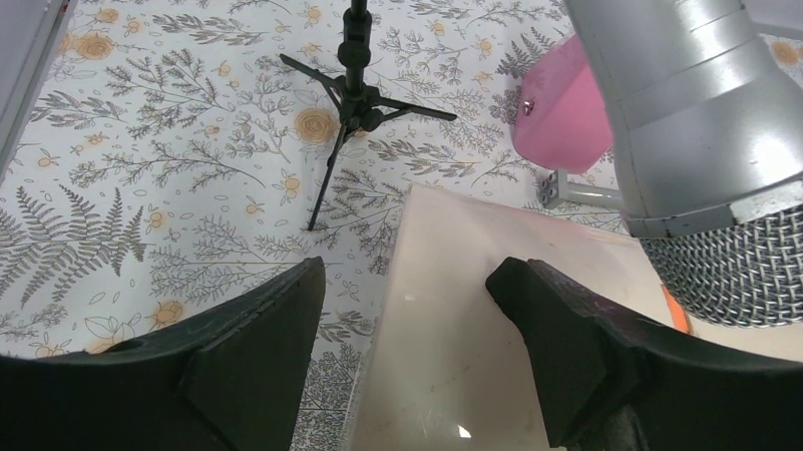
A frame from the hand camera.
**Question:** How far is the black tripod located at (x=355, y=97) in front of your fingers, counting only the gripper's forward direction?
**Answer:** 22.3 centimeters.

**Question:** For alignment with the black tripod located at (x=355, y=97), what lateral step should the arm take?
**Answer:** Left by 5.5 centimeters.

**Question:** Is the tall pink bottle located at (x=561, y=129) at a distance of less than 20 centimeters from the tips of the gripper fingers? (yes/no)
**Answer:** No.

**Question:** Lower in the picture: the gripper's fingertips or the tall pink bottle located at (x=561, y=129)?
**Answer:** The gripper's fingertips.

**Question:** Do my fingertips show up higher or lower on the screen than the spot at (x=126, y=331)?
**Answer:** Higher.

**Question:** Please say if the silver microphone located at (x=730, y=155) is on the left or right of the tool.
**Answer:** Right.

